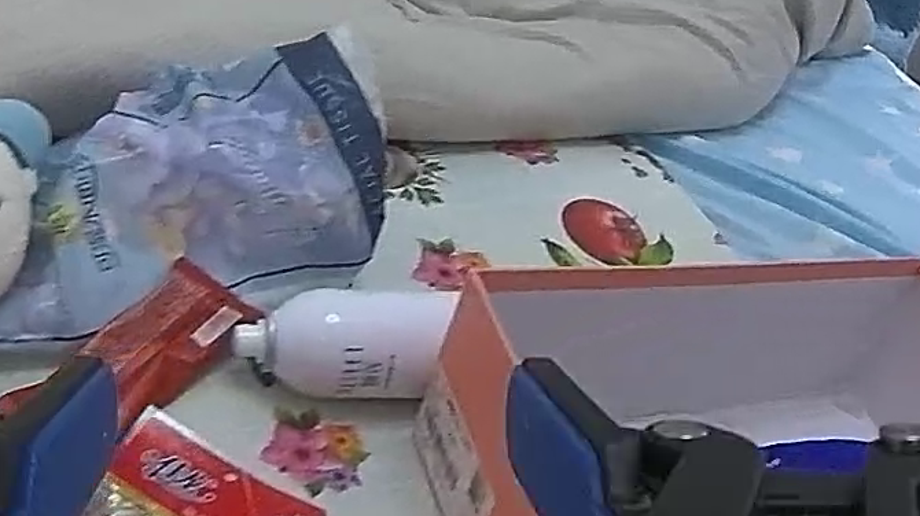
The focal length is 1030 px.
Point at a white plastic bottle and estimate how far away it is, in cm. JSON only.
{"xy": [352, 357], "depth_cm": 52.1}
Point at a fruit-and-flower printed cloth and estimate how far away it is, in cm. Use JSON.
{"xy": [606, 227], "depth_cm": 72.5}
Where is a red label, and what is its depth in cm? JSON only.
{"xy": [206, 485], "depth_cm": 48.2}
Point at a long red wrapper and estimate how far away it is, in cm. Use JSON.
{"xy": [180, 330], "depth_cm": 53.9}
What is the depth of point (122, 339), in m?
0.52
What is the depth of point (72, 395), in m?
0.12
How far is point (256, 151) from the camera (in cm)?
57.9
